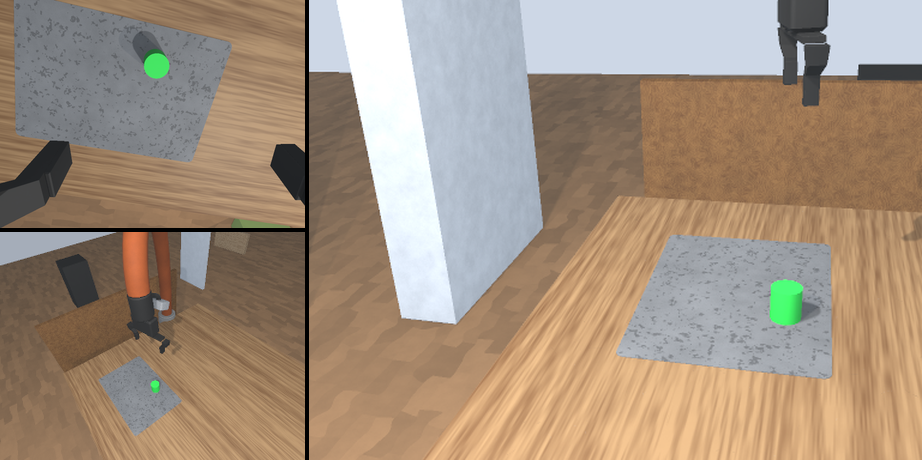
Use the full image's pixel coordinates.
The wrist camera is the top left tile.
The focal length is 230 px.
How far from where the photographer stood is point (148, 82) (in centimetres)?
33.3

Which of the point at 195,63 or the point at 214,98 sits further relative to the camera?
the point at 214,98

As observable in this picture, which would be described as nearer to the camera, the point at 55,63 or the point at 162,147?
the point at 55,63

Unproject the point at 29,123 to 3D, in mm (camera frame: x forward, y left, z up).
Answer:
(350, 186, -15)

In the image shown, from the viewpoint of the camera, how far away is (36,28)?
296 millimetres

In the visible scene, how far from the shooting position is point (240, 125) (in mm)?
371

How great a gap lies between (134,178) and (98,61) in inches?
8.19

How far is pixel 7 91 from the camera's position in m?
0.329

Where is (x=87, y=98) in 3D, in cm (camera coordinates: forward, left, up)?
(33.9, 9.5, 2.2)

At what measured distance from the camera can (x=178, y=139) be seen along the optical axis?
0.375m

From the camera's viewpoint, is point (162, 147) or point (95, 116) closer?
point (95, 116)

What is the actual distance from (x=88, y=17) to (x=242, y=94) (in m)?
0.243

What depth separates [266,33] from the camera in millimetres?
314

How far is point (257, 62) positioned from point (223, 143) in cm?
13.8

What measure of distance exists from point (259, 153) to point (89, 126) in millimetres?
285

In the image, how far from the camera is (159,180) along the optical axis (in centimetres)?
40.8

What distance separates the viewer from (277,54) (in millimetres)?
327

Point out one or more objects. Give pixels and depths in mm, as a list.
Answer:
- cylinder (156, 63): 287 mm
